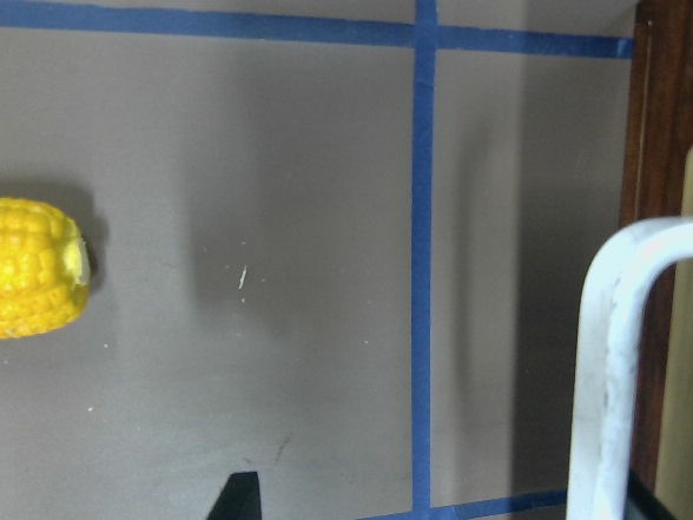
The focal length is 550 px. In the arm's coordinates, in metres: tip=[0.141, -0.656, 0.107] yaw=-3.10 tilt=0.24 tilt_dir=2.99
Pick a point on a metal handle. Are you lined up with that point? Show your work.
Metal handle: pixel (613, 390)
Where the gripper would land: (354, 370)
Error right in the image: about 0.043 m
Error up in the image: about 0.032 m (measured parallel to the ground, though from here the point appears below the landing spot)
Image right, in the arm's axes = (cos(yaw), sin(yaw)) = (cos(-3.10), sin(-3.10)) = (-0.999, -0.042)
Image up, in the arm's axes = (-sin(yaw), cos(yaw)) = (0.042, -0.999)
Move = error right * image right + error up * image up = 0.043 * (-0.999, -0.042) + 0.032 * (0.042, -0.999) = (-0.042, -0.034) m
Target = tip + move = (0.141, -0.656) + (-0.042, -0.034) = (0.099, -0.690) m
Distance to move = sqrt((-0.042)^2 + (-0.034)^2) = 0.054 m
Lined up (within 0.02 m)? 0.054 >= 0.02, so no
